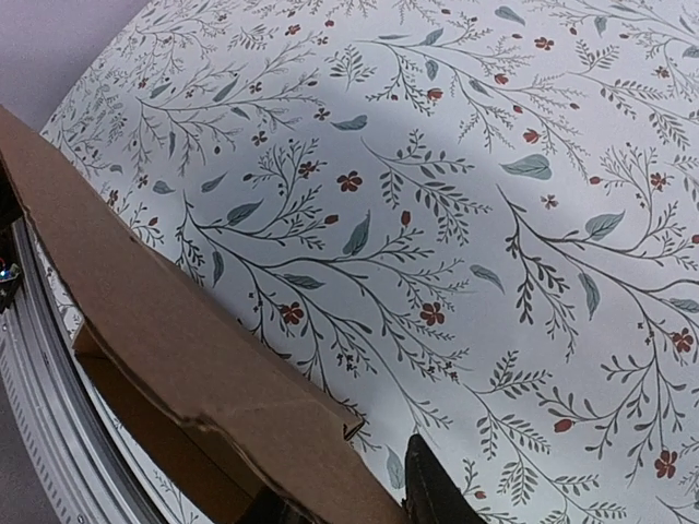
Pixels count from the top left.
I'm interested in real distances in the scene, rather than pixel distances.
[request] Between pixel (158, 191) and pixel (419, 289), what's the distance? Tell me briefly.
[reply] The distance from pixel (158, 191) to pixel (419, 289) is 24.7 cm.
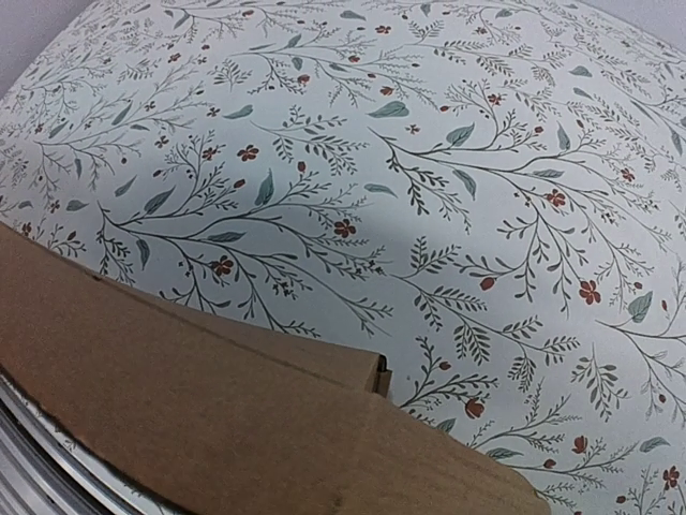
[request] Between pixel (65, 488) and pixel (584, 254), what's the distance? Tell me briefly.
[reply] The distance from pixel (65, 488) to pixel (584, 254) is 43.6 cm.
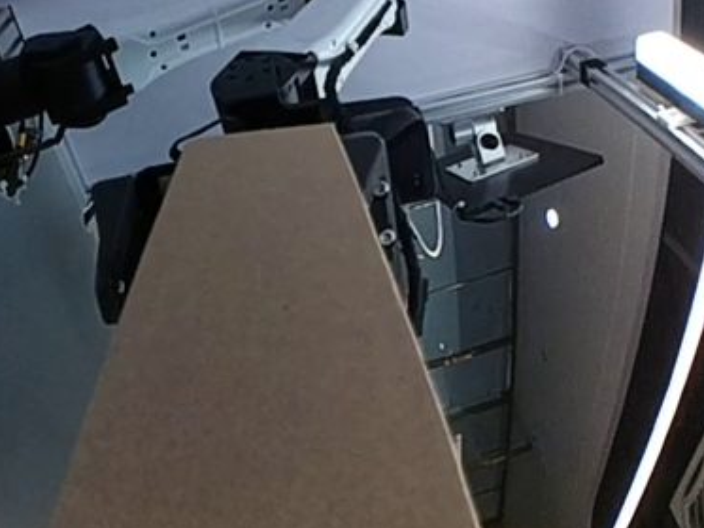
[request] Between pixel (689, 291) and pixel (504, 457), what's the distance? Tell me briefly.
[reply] The distance from pixel (689, 291) to pixel (504, 457) is 326.5 cm.
